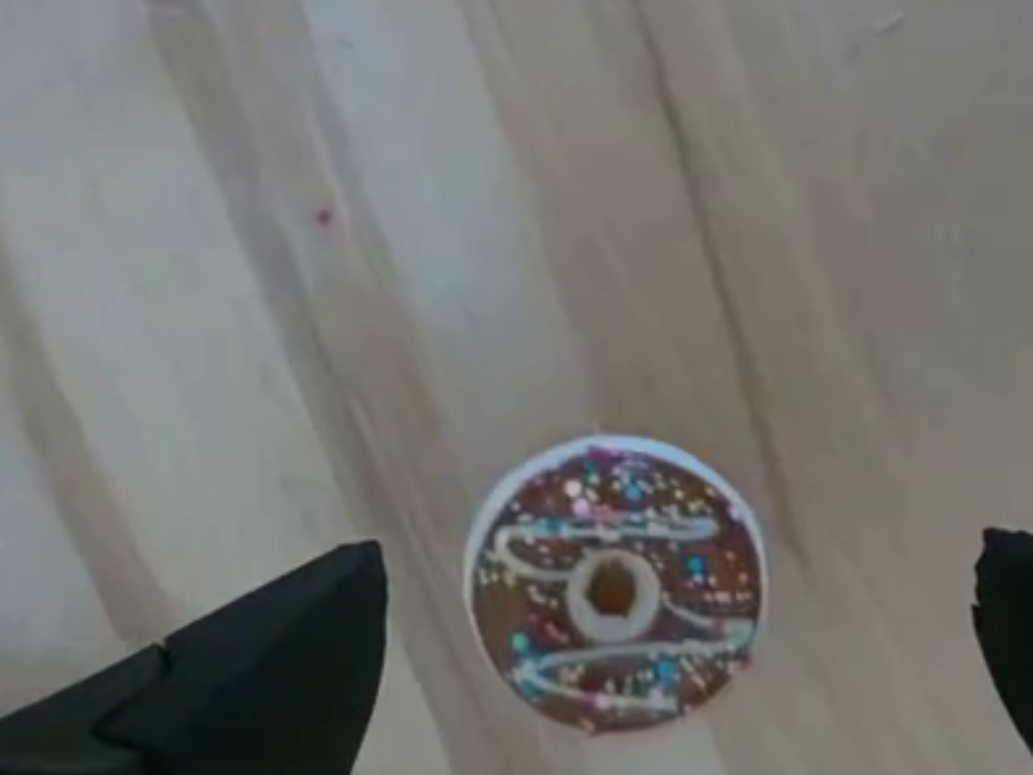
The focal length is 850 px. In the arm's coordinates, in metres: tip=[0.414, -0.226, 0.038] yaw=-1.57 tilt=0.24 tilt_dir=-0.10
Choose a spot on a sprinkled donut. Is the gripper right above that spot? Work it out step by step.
Sprinkled donut: pixel (616, 545)
Where the gripper would land: (661, 523)
Gap right in the picture ≈ -0.006 m
Gap up in the picture ≈ -0.003 m
Picture right, in the arm's axes = (cos(yaw), sin(yaw)) = (cos(-1.57), sin(-1.57)) = (0.001, -1.000)
Picture up, in the arm's axes = (-sin(yaw), cos(yaw)) = (1.000, 0.001)
Move = gap right × picture right + gap up × picture up = -0.006 × (0.001, -1.000) + (-0.003) × (1.000, 0.001) = (-0.003, 0.006) m
Goal = tip + move = (0.414, -0.226) + (-0.003, 0.006) = (0.411, -0.220) m
Distance to move = √((-0.003)² + 0.006²) = 0.007 m
Lined up (within 0.02 m)? 0.007 < 0.02, so yes
